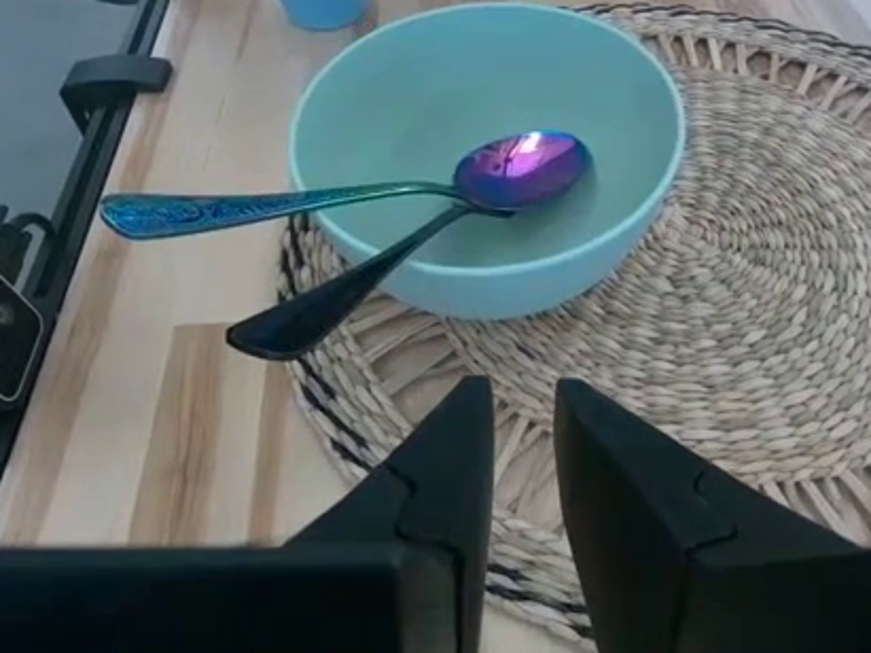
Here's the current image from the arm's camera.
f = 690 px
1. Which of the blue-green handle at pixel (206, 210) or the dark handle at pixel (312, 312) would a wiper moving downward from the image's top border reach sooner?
the blue-green handle
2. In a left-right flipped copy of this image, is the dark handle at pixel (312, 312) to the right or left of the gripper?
right
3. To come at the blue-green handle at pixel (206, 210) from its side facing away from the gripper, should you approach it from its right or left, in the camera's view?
left
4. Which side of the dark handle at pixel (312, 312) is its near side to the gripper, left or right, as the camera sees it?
right
